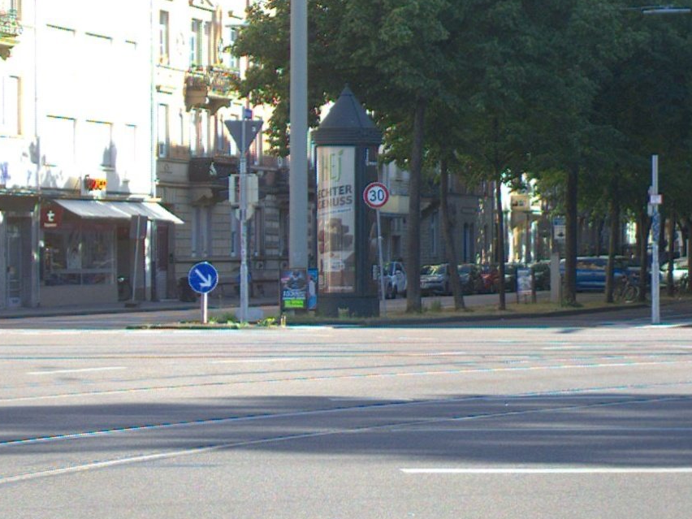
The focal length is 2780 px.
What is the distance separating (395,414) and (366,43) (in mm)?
46712

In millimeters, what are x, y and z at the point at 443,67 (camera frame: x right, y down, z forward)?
(2384, -4670, 68409)

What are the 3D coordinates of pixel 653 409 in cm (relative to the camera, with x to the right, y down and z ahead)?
(249, 121, 2266)

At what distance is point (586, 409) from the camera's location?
22561mm

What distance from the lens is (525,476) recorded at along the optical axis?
16.9 metres

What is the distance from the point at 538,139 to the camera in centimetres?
7973

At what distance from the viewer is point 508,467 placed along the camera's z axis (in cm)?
1735

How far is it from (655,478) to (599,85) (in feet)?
194

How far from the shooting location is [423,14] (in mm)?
66077

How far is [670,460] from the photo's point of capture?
59.0 ft

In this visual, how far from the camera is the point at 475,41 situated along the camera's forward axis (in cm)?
7059

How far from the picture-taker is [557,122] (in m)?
78.1

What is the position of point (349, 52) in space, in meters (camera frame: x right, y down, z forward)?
(0.10, -5.07, 68.68)

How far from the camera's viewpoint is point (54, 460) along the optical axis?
17371 millimetres

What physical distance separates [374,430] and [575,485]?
3888 millimetres

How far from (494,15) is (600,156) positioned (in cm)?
1097

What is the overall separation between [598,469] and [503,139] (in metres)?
60.9
